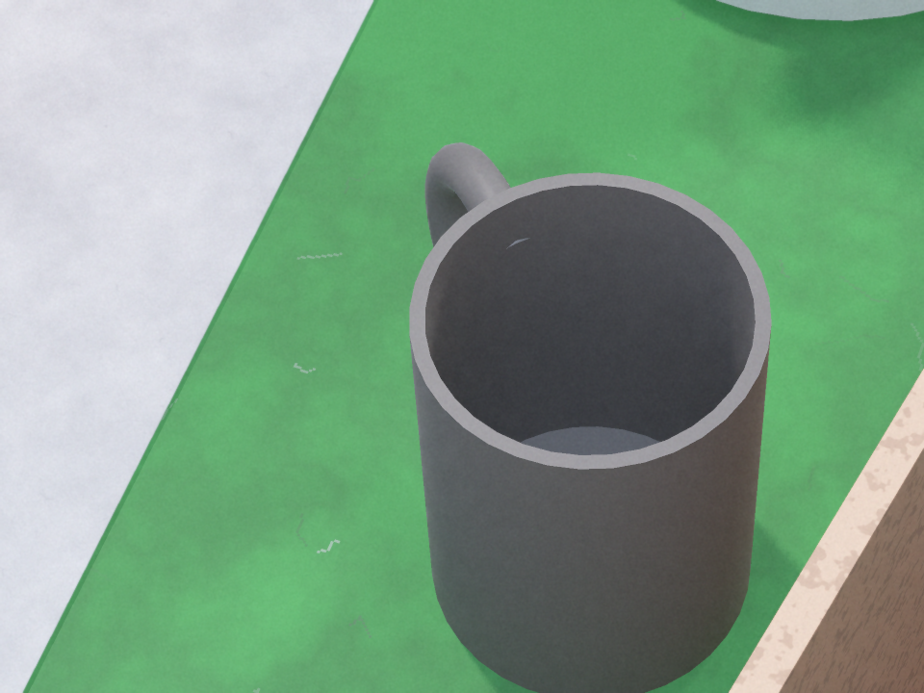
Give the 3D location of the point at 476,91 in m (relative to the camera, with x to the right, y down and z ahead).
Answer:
(0.004, -0.061, 0.695)

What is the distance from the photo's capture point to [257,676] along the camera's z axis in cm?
60.8

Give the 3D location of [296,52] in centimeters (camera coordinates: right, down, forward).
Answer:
(-10.5, -18.6, 183.9)

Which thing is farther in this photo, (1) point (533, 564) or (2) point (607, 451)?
(2) point (607, 451)

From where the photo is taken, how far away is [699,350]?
593mm

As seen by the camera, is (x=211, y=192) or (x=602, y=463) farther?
(x=211, y=192)

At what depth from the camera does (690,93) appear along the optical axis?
0.692 meters

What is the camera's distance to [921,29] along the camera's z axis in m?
0.701

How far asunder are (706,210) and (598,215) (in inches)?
0.94

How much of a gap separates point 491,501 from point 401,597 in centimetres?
7.6

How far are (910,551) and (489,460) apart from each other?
10.0cm

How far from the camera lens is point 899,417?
436mm

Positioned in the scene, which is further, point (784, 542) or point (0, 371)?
point (0, 371)

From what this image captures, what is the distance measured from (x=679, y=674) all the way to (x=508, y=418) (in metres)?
0.067

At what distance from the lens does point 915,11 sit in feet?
2.291

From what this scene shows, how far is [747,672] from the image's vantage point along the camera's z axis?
41.3 centimetres

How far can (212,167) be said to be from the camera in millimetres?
1789
